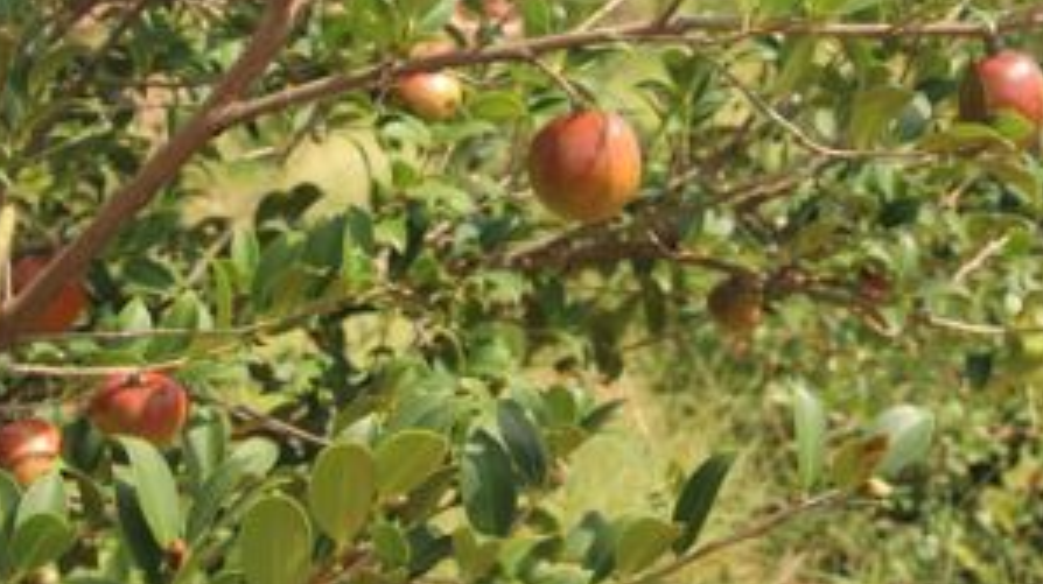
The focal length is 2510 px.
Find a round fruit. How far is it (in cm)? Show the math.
Pixel: (586, 166)
Edges: (530, 180), (635, 152)
Span in pixels = sqrt((635 - 530)^2 + (180 - 152)^2) = 109 px
Real span ≈ 4.2 cm
Depth = focal length * real span / span in pixels = 2510 * 4.2 / 109 = 96.7 cm
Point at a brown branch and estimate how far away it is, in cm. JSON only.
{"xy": [740, 29], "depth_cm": 86.6}
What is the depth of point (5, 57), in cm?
94.2
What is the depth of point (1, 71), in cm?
94.3
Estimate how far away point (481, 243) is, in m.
1.154
